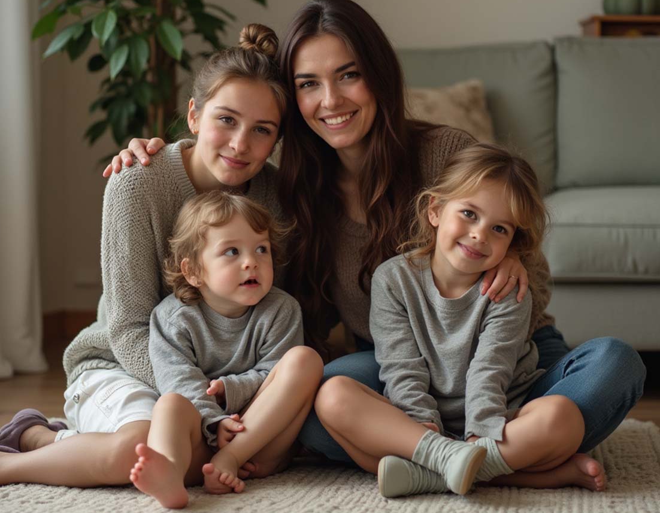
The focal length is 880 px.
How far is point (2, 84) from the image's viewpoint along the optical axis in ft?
8.91

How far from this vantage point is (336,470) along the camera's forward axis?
1675 millimetres

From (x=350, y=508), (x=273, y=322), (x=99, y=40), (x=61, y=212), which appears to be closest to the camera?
(x=350, y=508)

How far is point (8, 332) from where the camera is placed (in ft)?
9.07

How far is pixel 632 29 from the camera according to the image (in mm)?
3323

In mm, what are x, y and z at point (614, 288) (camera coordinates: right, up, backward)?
(775, -87, -2414)

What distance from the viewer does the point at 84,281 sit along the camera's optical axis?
3461mm

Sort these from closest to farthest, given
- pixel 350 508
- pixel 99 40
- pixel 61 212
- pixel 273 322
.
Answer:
pixel 350 508 < pixel 273 322 < pixel 99 40 < pixel 61 212

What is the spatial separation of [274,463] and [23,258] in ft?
4.92

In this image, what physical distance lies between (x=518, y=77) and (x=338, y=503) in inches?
81.7

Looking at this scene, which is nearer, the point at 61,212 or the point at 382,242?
the point at 382,242

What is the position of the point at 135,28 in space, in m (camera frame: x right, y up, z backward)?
(-0.78, 0.91, -3.53)

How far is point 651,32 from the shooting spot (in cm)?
334

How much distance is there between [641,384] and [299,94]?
854mm

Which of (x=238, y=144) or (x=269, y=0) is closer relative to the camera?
(x=238, y=144)

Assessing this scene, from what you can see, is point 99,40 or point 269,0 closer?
point 99,40

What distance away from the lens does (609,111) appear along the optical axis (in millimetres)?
2975

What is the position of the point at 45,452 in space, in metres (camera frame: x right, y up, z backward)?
(-0.50, -0.34, -1.55)

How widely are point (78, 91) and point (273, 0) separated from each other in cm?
85

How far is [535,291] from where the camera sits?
5.70 feet

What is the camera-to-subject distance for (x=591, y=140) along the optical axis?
117 inches

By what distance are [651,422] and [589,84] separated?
1.37m

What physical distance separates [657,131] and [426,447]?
1.89m
